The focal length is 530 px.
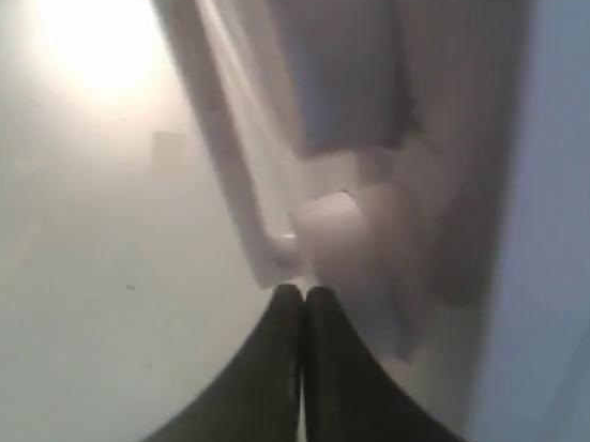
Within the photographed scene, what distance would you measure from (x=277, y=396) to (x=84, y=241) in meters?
0.264

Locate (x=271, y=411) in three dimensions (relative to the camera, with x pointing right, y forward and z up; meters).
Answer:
(-0.003, 0.072, -0.025)

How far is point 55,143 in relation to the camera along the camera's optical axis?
0.377m

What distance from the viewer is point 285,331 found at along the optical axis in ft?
0.312

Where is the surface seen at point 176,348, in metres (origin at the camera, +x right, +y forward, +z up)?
(-0.056, 0.256, -0.060)

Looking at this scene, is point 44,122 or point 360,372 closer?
point 360,372

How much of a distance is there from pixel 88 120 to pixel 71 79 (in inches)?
2.63

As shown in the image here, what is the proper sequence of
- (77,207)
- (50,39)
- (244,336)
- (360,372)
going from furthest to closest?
(50,39), (77,207), (244,336), (360,372)

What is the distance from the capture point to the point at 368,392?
7.7cm

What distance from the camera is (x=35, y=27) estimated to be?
1.665 ft

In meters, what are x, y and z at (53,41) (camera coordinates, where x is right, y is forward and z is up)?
(-0.222, 0.484, 0.166)

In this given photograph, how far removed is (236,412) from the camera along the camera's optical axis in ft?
0.235

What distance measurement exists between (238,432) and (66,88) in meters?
0.422

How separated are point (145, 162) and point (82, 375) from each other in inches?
5.77

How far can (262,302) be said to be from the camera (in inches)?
10.48

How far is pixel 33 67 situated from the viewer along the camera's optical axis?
45.5 cm

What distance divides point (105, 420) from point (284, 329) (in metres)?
0.176

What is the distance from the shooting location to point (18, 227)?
12.80 inches

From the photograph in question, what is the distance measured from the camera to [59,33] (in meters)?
0.493

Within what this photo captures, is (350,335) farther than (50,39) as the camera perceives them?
No

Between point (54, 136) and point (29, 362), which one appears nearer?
point (29, 362)

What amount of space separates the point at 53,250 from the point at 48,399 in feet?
0.302

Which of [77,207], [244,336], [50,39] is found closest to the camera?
[244,336]
